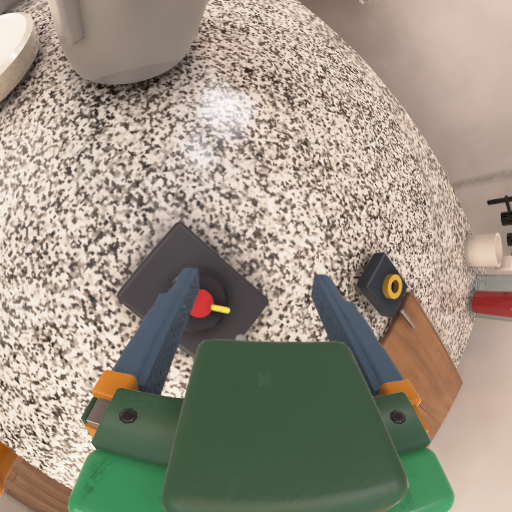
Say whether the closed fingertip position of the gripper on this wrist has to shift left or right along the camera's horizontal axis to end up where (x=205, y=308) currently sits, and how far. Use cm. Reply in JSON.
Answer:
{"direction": "left", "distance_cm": 4.6}

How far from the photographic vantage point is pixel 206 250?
0.813 feet

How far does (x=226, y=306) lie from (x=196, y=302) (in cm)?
3.1

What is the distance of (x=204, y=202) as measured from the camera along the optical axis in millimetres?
284

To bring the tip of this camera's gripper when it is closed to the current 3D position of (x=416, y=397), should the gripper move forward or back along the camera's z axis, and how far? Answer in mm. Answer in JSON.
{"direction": "back", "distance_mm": 104}

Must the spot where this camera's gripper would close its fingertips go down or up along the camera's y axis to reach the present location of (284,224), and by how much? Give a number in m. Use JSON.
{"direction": "up", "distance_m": 0.058}

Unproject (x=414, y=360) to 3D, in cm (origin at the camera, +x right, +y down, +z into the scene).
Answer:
(30.6, 20.2, 40.1)

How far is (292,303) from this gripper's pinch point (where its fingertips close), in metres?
0.167

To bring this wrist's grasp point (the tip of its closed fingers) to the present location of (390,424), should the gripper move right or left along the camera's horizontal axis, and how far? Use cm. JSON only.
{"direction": "right", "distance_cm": 3.3}

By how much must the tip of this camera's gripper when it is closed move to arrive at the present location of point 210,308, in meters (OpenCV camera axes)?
(-0.042, 0.030, 0.061)

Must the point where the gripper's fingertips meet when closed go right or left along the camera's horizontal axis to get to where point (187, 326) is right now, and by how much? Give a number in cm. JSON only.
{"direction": "left", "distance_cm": 6.3}

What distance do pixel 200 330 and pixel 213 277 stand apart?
0.170 feet

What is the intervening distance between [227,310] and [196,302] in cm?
2.9

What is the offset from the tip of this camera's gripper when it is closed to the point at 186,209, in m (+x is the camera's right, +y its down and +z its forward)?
(-0.078, -0.070, 0.109)

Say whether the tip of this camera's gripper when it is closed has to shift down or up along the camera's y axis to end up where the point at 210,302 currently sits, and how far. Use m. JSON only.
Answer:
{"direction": "down", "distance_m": 0.025}

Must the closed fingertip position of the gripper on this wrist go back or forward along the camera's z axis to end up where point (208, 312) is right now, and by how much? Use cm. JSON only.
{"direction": "forward", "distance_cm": 6.0}

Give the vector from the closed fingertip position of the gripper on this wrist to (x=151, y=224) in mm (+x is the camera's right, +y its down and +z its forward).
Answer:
(-114, -52, 94)

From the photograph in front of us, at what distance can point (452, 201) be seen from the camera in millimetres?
505

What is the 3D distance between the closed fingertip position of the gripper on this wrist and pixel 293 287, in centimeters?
16.4

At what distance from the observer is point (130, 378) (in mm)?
68
